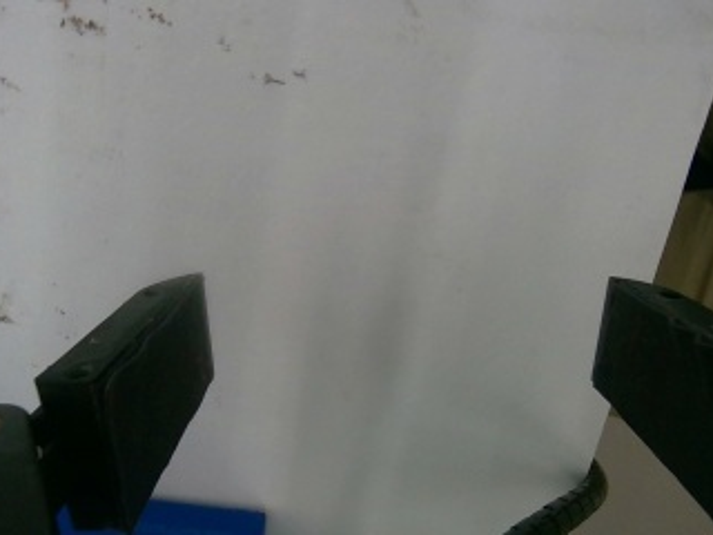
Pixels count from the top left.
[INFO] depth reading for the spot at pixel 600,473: 217 millimeters
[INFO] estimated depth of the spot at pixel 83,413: 61 millimeters
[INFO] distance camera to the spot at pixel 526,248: 190 millimeters
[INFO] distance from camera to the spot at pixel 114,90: 174 millimeters
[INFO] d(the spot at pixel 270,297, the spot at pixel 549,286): 112 millimeters
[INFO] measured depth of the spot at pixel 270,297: 193 millimeters
